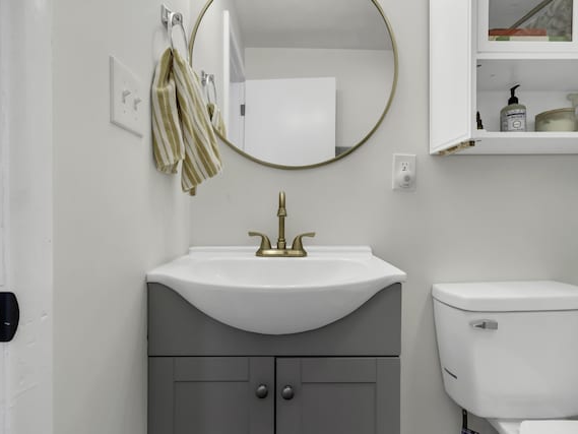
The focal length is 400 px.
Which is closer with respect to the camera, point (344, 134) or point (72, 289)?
point (72, 289)

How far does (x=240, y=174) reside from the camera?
1.39 m

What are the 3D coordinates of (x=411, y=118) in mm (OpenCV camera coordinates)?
(427, -342, 1392)

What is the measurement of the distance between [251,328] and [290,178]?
0.64 metres

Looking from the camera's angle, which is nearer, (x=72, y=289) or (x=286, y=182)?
(x=72, y=289)

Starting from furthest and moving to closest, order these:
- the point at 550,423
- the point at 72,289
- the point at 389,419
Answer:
the point at 550,423
the point at 389,419
the point at 72,289

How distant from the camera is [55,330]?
1.87ft

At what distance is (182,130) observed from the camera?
1.08m

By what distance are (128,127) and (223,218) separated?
1.99ft

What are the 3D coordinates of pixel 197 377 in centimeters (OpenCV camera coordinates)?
(-21, 37, 91)

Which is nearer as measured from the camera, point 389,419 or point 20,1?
point 20,1

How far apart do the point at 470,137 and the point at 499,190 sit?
405mm

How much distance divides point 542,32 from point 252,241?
3.54 feet

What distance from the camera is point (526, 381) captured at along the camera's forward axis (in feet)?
3.90

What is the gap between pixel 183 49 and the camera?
127 cm

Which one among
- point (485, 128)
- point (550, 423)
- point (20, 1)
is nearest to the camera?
point (20, 1)

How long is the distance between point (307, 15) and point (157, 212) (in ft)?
2.81

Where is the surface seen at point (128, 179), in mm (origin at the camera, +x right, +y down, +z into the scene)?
(-338, -79, 840)

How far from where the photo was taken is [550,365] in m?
1.19

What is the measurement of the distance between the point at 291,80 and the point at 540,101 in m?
0.86

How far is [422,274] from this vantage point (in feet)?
4.58

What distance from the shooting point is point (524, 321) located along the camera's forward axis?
1191 mm

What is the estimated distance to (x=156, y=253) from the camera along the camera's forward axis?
3.41ft
